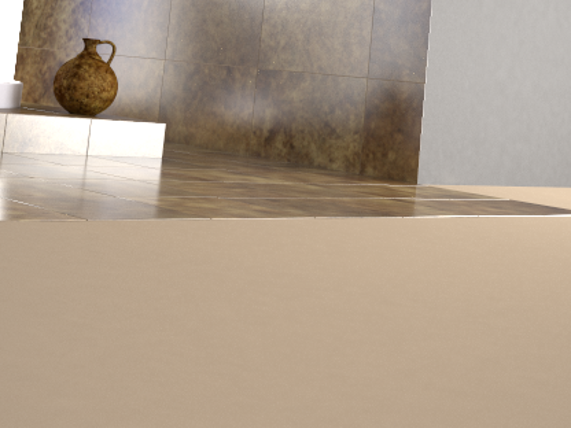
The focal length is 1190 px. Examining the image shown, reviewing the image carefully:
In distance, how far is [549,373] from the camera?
58.5 inches

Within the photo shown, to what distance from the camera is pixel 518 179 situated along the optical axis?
480 centimetres

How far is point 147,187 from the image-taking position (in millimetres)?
3167

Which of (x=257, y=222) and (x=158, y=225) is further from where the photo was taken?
(x=257, y=222)

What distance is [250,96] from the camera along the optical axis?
4.91 m

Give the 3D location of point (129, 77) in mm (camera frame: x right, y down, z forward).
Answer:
(-715, -616, 5446)

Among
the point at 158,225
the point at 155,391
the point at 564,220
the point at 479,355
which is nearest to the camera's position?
the point at 155,391

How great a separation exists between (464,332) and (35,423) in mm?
760

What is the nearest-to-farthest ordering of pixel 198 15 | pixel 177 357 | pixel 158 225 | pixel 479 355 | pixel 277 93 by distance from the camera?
pixel 177 357, pixel 479 355, pixel 158 225, pixel 277 93, pixel 198 15

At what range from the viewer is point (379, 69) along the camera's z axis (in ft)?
14.6

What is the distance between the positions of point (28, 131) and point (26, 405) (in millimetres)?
2821

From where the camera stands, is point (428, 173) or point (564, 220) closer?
point (564, 220)

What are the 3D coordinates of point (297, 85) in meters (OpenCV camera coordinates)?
(0.05, -0.50, 4.73)

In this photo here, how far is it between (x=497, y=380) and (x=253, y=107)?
11.6ft

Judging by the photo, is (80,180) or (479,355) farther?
(80,180)

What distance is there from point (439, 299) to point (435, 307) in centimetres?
8

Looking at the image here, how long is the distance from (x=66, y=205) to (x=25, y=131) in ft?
4.32

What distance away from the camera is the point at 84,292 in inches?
65.3

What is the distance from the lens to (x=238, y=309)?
1.66 metres

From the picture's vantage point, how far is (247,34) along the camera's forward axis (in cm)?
492

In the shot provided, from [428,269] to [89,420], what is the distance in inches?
48.1

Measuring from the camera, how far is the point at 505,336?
1682 mm

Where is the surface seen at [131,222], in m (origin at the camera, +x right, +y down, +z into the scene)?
(-0.31, 0.01, 2.43)
